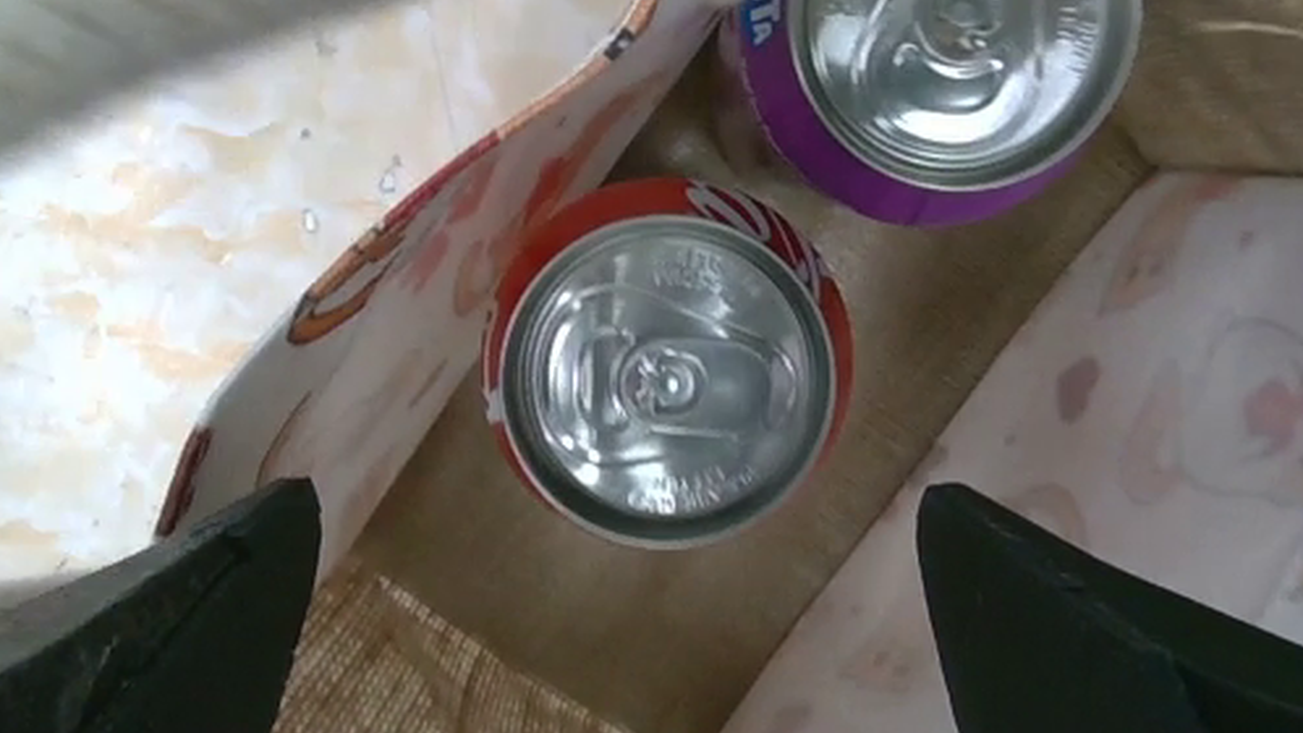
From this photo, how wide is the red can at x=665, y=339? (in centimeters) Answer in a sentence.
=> Edge to edge, the red can at x=665, y=339 spans 6.1 cm.
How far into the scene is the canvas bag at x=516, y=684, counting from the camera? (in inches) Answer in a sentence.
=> The z-distance from the camera to the canvas bag at x=516, y=684 is 11.2 in.
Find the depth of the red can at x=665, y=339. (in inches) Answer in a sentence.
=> In camera coordinates, the red can at x=665, y=339 has a depth of 6.4 in.
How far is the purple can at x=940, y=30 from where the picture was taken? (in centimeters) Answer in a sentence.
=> The camera sees the purple can at x=940, y=30 at a depth of 15.9 cm.
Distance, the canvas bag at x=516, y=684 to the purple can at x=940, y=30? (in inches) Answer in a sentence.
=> The distance separating the canvas bag at x=516, y=684 and the purple can at x=940, y=30 is roughly 8.2 in.
